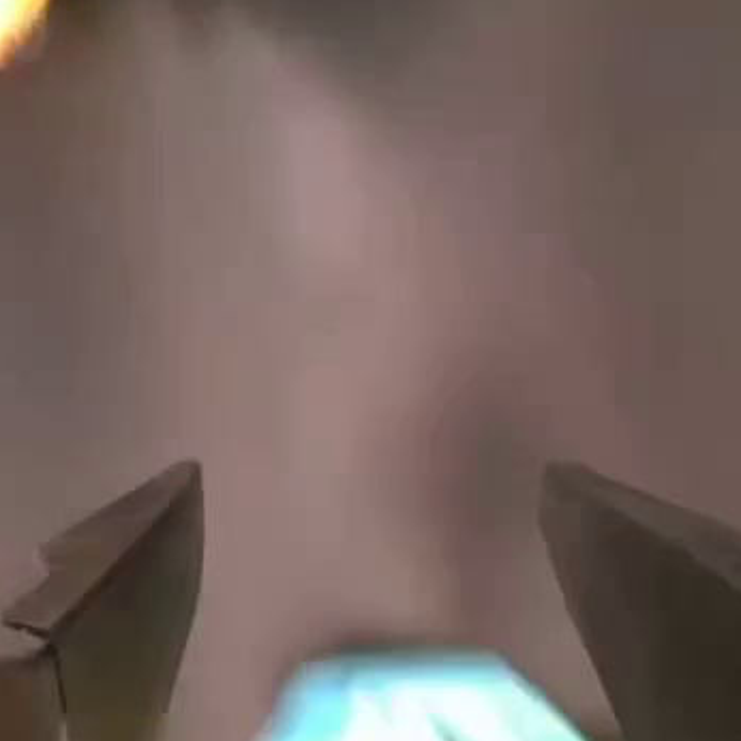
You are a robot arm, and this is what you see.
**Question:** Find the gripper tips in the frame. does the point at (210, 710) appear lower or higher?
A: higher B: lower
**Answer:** B

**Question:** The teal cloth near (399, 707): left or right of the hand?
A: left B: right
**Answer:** B

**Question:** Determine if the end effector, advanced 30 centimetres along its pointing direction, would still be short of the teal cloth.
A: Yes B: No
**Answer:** B

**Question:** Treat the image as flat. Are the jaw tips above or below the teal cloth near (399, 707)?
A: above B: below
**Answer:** A

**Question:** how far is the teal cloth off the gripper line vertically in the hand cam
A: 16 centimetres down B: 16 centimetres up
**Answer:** A

